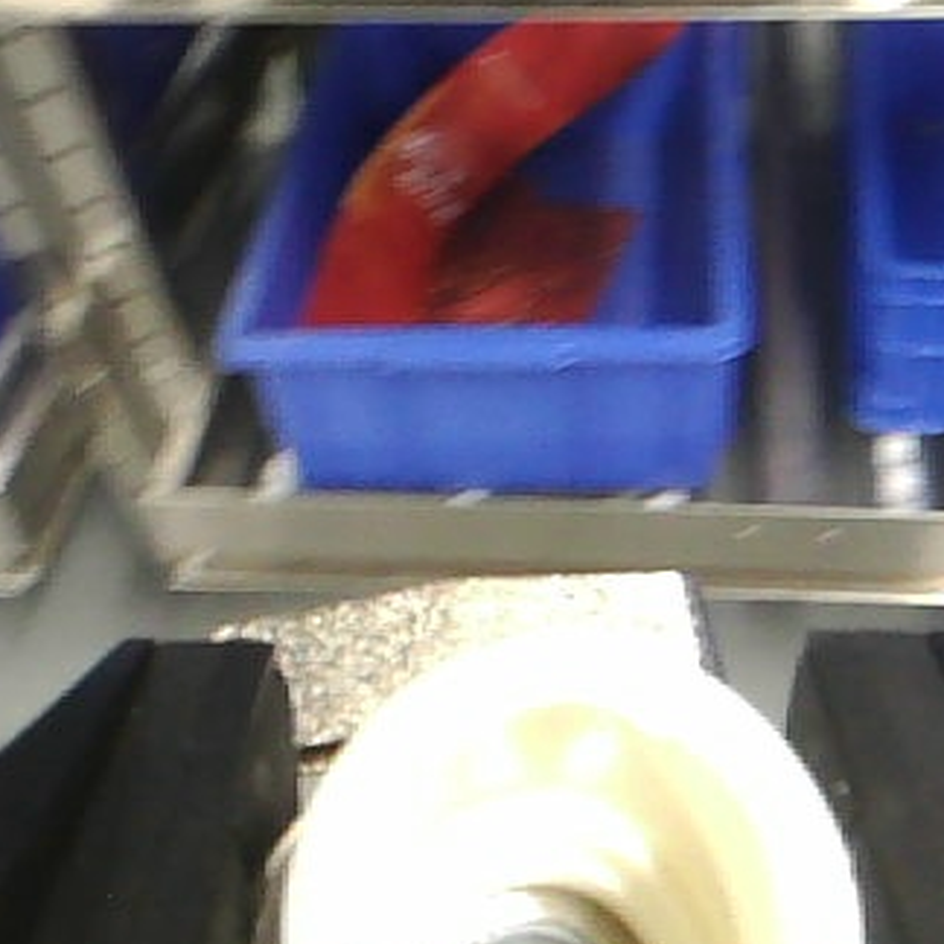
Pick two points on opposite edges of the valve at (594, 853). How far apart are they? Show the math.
True span ≈ 4.0 cm
Endpoints: (289, 853), (849, 853)
Span in pixels = 849 − 289 = 560 px
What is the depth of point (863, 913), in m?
0.091
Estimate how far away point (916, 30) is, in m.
1.240
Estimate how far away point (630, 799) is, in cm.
9.2
